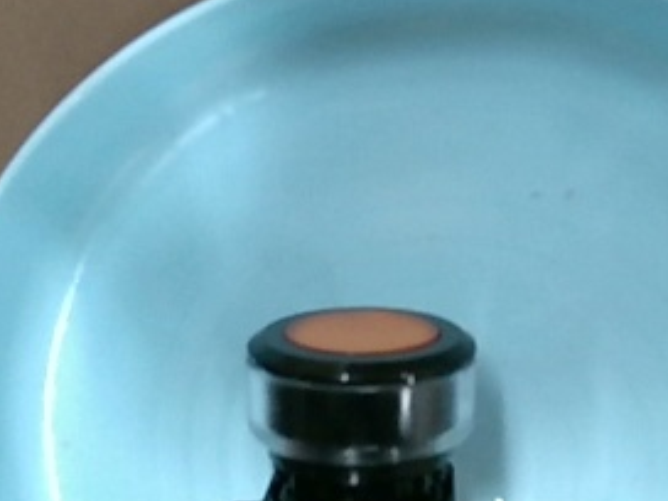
Please tell me the depth of pixel (x=612, y=173) as seen from the camera. Use centimetres. 15.6 cm.
Work out how far pixel (x=659, y=369) is from pixel (x=362, y=229). Use centimetres. 5.7 cm.
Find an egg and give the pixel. I don't see any egg in this image.
What distance is there between the orange switch at (x=359, y=372) and pixel (x=492, y=492) in centimetres? 5.0 cm.
